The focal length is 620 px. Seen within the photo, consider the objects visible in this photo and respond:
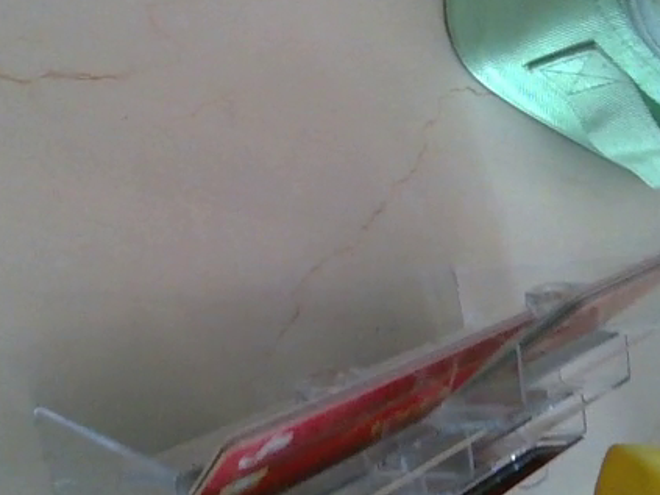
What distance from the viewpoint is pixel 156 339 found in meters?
0.201

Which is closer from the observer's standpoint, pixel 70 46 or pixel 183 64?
pixel 70 46

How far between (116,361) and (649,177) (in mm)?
314

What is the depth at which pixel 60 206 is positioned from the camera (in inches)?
7.27

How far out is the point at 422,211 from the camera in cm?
29.0

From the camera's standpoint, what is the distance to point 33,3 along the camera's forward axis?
18.4 centimetres

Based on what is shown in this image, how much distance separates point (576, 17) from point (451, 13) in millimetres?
61

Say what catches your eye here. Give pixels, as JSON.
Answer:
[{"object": "red card", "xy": [370, 408]}]

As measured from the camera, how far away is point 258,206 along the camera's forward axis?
9.14 inches

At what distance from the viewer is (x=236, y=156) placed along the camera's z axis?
0.228 m

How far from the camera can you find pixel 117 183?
197 mm

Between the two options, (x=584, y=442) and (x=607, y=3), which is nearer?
(x=607, y=3)

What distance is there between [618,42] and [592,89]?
36 millimetres

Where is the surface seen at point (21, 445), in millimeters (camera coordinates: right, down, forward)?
(-90, 58, 171)

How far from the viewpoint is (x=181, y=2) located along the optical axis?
21.9cm

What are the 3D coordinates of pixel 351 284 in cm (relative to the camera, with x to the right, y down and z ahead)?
(0.9, 1.6, 25.9)

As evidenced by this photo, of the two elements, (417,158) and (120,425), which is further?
(417,158)

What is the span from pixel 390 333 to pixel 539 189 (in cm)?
14.0
